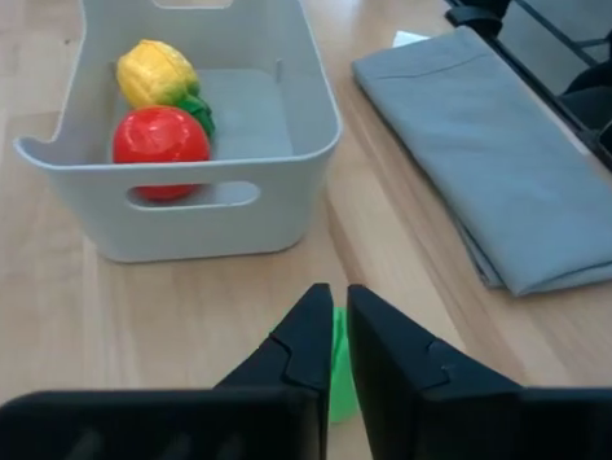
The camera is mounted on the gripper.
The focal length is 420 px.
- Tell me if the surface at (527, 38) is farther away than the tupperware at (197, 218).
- yes
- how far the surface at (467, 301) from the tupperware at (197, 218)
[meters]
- 0.156 m
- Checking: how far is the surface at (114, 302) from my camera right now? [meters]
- 0.216 m
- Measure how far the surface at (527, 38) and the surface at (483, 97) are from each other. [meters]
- 2.393 m
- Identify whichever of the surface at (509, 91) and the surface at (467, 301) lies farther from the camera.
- the surface at (509, 91)
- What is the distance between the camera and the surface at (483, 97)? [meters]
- 0.337 m
